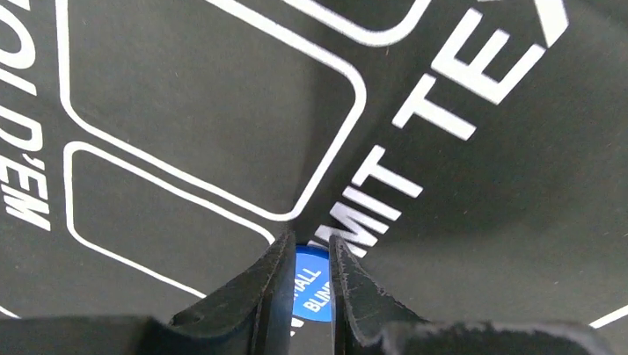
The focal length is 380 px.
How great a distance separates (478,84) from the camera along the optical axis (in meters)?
0.099

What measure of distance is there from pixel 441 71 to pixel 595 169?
2.16 inches

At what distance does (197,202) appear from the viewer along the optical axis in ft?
0.508

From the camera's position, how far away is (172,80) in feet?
0.399

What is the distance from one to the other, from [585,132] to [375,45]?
62 mm

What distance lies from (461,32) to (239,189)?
0.304ft

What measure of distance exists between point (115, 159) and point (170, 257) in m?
0.058

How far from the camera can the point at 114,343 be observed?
33 millimetres

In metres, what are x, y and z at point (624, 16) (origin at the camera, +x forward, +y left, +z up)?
(0.081, -0.070, 0.036)

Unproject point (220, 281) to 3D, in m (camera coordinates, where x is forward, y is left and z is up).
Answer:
(0.188, 0.046, -0.051)

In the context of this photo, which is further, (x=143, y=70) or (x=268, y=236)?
(x=268, y=236)

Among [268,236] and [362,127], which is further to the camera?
[268,236]

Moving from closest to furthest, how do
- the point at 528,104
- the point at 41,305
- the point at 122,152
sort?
the point at 528,104
the point at 122,152
the point at 41,305

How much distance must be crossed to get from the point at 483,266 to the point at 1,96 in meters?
0.191

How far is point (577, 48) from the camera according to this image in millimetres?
87

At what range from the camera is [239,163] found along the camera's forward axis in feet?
0.446

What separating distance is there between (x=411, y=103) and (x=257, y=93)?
1.83 inches

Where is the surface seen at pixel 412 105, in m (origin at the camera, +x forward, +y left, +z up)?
(0.107, -0.028, 0.020)

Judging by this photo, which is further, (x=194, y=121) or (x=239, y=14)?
(x=194, y=121)

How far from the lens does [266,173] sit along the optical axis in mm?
136

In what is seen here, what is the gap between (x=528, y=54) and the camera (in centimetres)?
9.1

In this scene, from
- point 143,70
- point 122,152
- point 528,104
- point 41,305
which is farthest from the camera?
point 41,305

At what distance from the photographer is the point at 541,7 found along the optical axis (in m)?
0.084
